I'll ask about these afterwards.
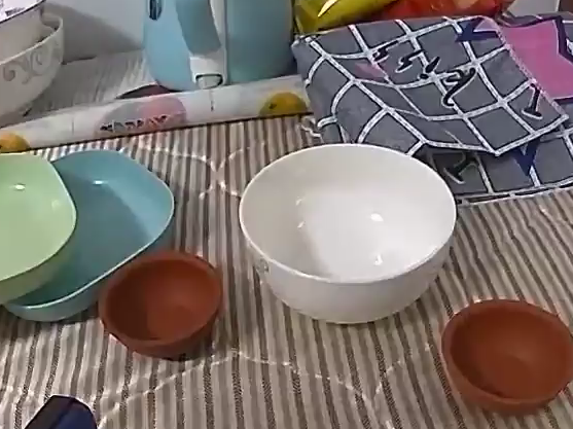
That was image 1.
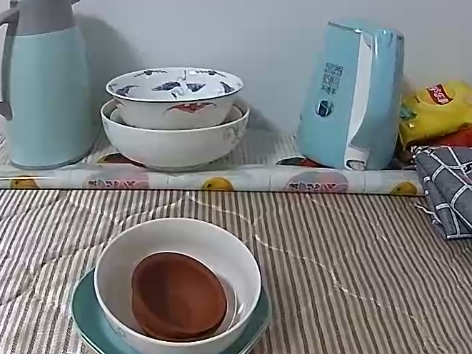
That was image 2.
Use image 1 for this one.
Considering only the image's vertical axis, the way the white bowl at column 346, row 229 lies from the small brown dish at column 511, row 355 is up.
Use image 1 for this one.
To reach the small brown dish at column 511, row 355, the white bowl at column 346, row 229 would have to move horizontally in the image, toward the right.
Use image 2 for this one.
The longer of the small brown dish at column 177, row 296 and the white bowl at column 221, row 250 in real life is the white bowl.
